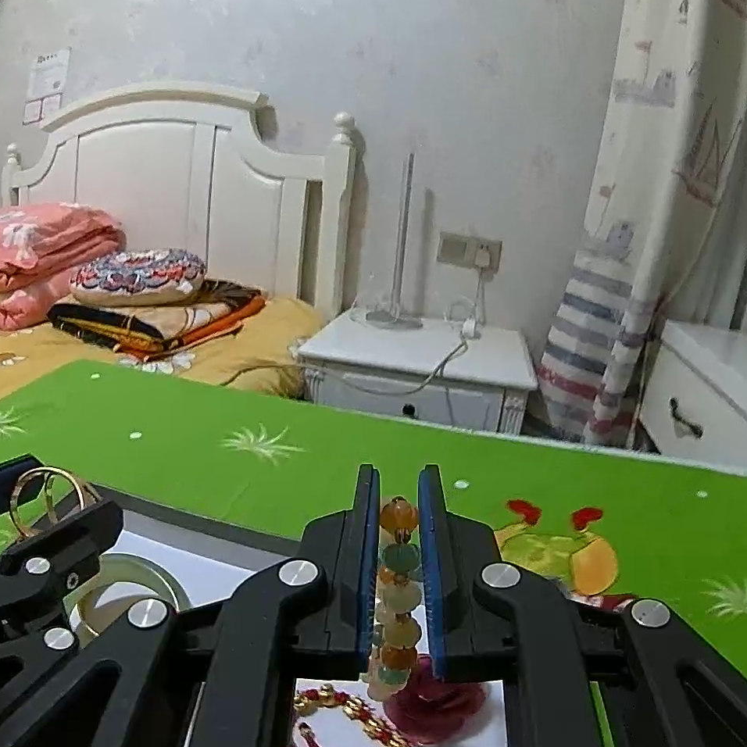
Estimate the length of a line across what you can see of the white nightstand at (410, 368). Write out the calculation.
Real size: about 52.5 cm
Edges: (298, 353), (535, 386)
Size in the image = sqrt((535 - 298)^2 + (386 - 353)^2) = 239 px
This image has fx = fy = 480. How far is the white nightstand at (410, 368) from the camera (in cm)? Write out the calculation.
Depth = focal length * real size / size in the image = 480 * 52.5 / 239 = 105.4 cm
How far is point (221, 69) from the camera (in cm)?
126.3
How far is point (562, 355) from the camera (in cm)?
104.7
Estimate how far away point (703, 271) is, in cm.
75.2
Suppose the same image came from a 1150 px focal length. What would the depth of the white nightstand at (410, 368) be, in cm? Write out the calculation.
Depth = focal length * real size / size in the image = 1150 * 52.5 / 239 = 252.6 cm
